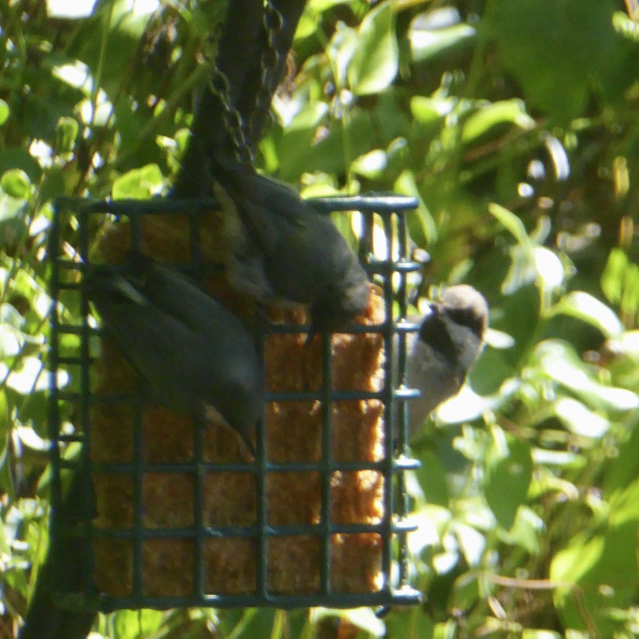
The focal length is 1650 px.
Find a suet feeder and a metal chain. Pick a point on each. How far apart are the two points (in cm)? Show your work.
Suet feeder: at (198, 470), depth ≈ 55.5 cm
Metal chain: at (232, 118), depth ≈ 56.2 cm
Gap across the image ≈ 12.0 cm
Depth gap = 56.2 - 55.5 = 0.7 cm
Total distance = √(gap across the image² + depth gap²) = √(12.0² + 0.7²) = 12.0 cm
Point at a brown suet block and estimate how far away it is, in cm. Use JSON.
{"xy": [224, 445], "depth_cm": 56.8}
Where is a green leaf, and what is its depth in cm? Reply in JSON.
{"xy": [507, 476], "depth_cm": 68.3}
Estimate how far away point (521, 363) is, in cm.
74.5
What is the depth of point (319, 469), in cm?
56.2
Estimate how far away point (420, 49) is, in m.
0.744
